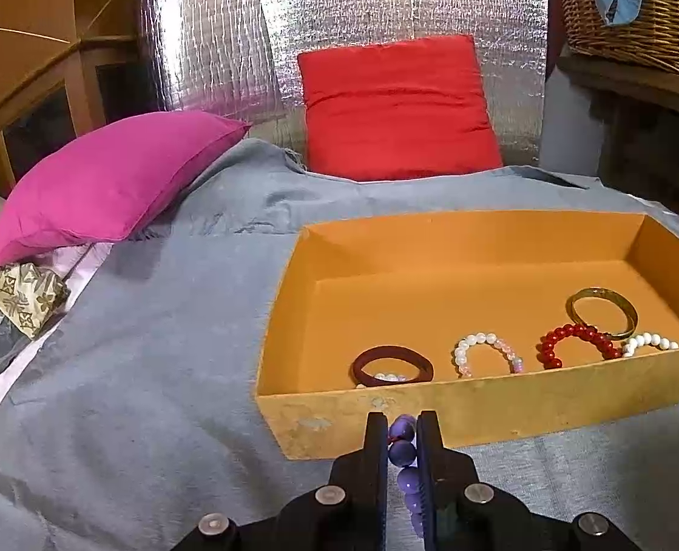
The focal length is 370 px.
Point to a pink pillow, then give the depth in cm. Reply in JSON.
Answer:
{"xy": [105, 184], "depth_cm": 37.2}

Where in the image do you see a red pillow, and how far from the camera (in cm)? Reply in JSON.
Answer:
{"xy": [397, 105], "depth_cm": 71.7}

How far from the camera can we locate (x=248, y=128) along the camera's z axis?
657 mm

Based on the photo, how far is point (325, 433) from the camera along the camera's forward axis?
18.5cm

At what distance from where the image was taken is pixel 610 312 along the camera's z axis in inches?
10.13

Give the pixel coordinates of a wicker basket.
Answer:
[664,26]

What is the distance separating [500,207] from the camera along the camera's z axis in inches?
18.69

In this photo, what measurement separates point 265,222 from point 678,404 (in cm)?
48.9

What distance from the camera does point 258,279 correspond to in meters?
0.397

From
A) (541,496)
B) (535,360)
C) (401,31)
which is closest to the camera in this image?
(541,496)

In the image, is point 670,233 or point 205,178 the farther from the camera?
point 205,178

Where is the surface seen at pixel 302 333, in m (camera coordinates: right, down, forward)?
(-0.030, 0.046, 0.296)

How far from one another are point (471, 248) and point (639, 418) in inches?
8.46

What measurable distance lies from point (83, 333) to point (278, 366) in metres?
0.313

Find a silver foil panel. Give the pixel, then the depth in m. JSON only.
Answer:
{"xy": [348, 14], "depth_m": 0.729}

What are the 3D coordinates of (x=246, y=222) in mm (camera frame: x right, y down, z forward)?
(-124, -72, 485)

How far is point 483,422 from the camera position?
17.8 cm

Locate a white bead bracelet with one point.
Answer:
(648,340)

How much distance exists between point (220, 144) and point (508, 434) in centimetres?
56.6

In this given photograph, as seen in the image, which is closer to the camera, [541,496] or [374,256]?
[541,496]

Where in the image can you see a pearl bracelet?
(486, 352)

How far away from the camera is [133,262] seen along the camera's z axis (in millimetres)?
462

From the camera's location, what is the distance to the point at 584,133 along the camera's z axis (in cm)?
84.6
